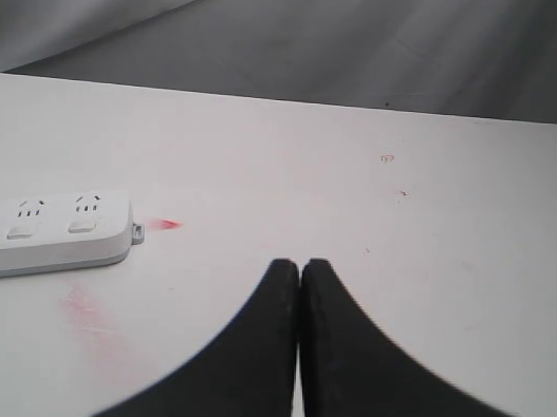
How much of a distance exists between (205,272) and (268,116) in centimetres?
29.4

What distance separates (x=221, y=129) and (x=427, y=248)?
0.289 m

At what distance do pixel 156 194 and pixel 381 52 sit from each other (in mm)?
577

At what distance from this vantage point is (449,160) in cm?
58.3

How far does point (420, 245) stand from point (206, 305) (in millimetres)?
194

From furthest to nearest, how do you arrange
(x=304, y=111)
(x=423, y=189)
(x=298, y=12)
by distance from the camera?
(x=298, y=12)
(x=304, y=111)
(x=423, y=189)

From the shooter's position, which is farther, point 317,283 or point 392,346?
point 317,283

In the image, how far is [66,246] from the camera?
0.390 metres

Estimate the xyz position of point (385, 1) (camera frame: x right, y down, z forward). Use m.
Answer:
(0.182, -0.353, 0.868)

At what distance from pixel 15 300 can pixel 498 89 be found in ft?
2.746

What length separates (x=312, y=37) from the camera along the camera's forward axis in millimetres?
914

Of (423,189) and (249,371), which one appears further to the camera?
(423,189)

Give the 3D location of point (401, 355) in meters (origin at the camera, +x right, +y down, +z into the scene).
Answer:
(0.018, 0.022, 0.078)

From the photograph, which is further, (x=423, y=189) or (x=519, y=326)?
(x=423, y=189)

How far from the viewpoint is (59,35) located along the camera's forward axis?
0.953 meters

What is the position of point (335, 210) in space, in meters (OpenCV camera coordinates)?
(0.054, 0.002, 0.494)

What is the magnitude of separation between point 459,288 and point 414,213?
100 mm

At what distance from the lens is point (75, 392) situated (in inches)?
12.84

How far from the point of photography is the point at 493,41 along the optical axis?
87.4 centimetres

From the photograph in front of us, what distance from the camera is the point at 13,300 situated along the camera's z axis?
38.3 centimetres

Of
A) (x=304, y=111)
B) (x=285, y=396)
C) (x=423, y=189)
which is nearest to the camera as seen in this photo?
(x=285, y=396)

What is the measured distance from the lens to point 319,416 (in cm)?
6.8

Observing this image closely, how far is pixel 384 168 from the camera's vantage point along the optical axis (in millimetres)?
563
